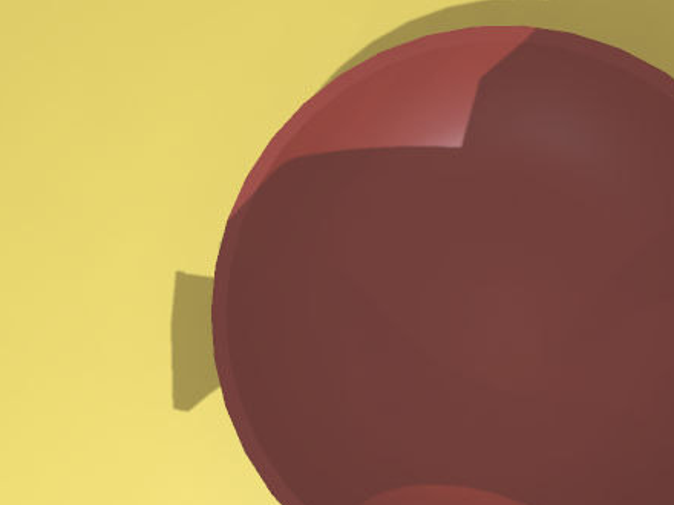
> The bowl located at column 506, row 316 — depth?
About 15.8 cm.
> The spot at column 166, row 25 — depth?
About 19.1 cm.
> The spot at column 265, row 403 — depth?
About 15.2 cm.
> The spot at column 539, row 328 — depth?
About 15.6 cm.
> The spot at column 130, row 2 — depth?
About 19.4 cm.
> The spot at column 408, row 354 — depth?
About 16.2 cm.
